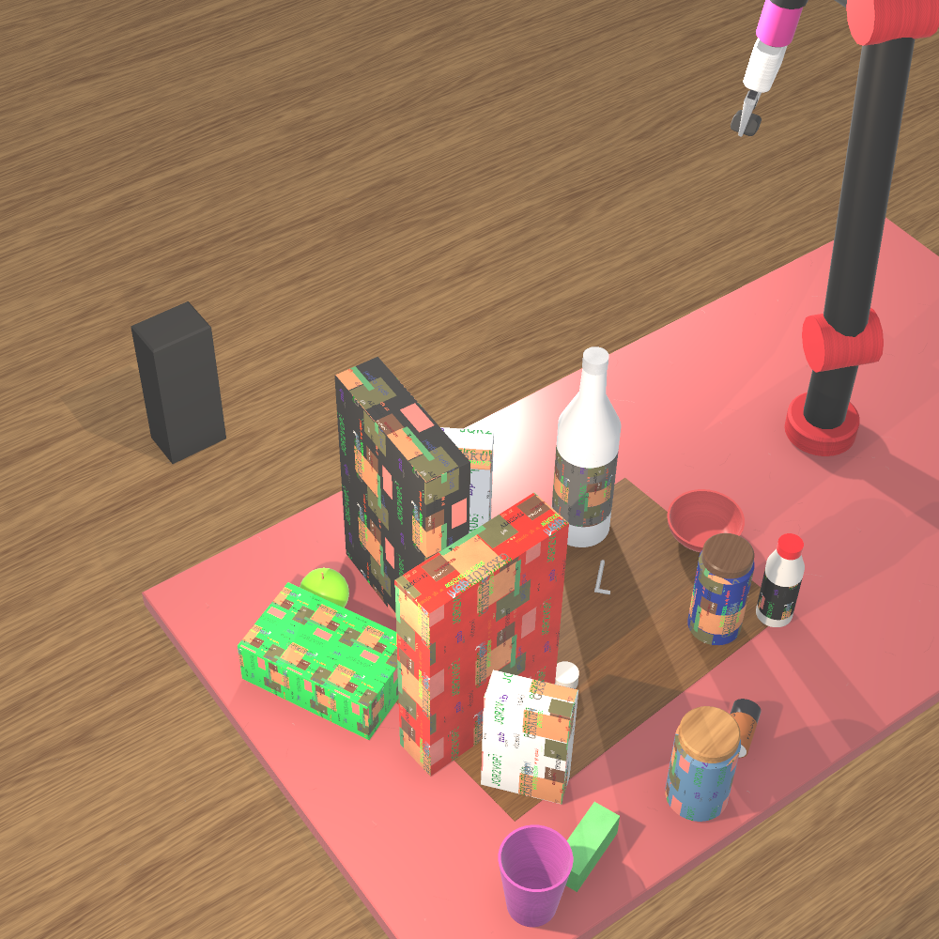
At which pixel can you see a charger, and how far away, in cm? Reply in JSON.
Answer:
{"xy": [749, 126], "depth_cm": 234.1}

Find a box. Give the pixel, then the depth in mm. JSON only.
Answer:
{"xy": [323, 660], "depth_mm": 1946}

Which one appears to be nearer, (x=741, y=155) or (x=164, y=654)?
(x=164, y=654)

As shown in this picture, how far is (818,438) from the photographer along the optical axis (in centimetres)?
224.0

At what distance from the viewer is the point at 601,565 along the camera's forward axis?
6.976 ft

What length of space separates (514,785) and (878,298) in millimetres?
1000

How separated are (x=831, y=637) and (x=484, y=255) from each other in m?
1.978

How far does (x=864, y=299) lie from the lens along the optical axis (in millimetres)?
2096

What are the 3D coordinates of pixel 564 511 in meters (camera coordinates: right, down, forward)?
(0.119, 0.052, 2.113)

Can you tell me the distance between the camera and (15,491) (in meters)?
3.373

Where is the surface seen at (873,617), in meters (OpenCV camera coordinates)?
(0.497, 0.182, 2.084)

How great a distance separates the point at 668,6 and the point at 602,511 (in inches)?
110.43

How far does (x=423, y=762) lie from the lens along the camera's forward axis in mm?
1920

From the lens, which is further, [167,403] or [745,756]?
[167,403]

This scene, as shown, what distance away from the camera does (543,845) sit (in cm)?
178.8

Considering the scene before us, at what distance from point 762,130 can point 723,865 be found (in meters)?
2.051

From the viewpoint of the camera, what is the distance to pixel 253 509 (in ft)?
10.991

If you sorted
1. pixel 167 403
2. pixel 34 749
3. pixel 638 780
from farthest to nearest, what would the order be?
pixel 167 403 → pixel 34 749 → pixel 638 780

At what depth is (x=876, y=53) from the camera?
1883mm
